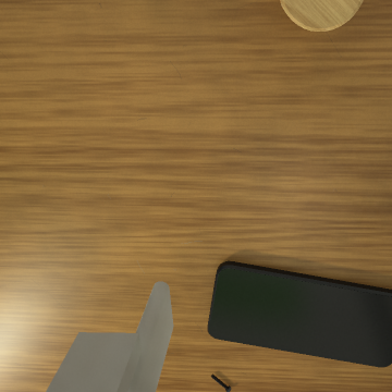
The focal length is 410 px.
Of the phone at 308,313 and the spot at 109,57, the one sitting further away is the phone at 308,313.
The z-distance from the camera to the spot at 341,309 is 0.293 m.
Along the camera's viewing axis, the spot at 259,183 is 0.271 m out.
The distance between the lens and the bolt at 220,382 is 0.352 m.
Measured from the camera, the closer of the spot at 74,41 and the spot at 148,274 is the spot at 74,41.
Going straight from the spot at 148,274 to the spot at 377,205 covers 0.175 m.
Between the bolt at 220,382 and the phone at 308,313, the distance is 0.109 m.
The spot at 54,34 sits 0.255 m from the camera.
